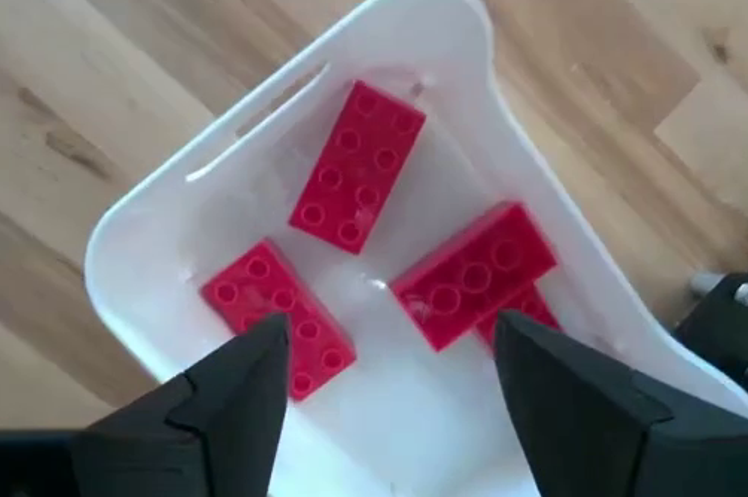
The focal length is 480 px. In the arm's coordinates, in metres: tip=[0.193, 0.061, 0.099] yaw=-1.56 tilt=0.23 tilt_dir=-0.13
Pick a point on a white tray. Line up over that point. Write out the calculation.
White tray: pixel (400, 442)
Where the gripper would land: (366, 255)
Offset right in the image ≈ 0.018 m
Offset up in the image ≈ -0.091 m
Image right, in the arm's axes = (cos(yaw), sin(yaw)) = (cos(-1.56), sin(-1.56)) = (0.011, -1.000)
Image up, in the arm's axes = (-sin(yaw), cos(yaw)) = (1.000, 0.011)
Move = offset right × image right + offset up × image up = 0.018 × (0.011, -1.000) + (-0.091) × (1.000, 0.011) = (-0.091, -0.019) m
Goal = tip + move = (0.193, 0.061) + (-0.091, -0.019) = (0.102, 0.042) m
Distance to move = √((-0.091)² + (-0.019)²) = 0.093 m
Lined up already (within 0.02 m)? 0.093 ≥ 0.02, so no
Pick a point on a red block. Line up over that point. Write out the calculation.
Red block: pixel (370, 142)
Where the gripper would land: (366, 255)
Offset right in the image ≈ 0.000 m
Offset up in the image ≈ 0.049 m
Image right, in the arm's axes = (cos(yaw), sin(yaw)) = (cos(-1.56), sin(-1.56)) = (0.011, -1.000)
Image up, in the arm's axes = (-sin(yaw), cos(yaw)) = (1.000, 0.011)
Move = offset right × image right + offset up × image up = 0.000 × (0.011, -1.000) + 0.049 × (1.000, 0.011) = (0.049, 0.001) m
Goal = tip + move = (0.193, 0.061) + (0.049, 0.001) = (0.242, 0.062) m
Distance to move = √(0.049² + 0.001²) = 0.049 m
Lined up already (within 0.02 m)? 0.049 ≥ 0.02, so no
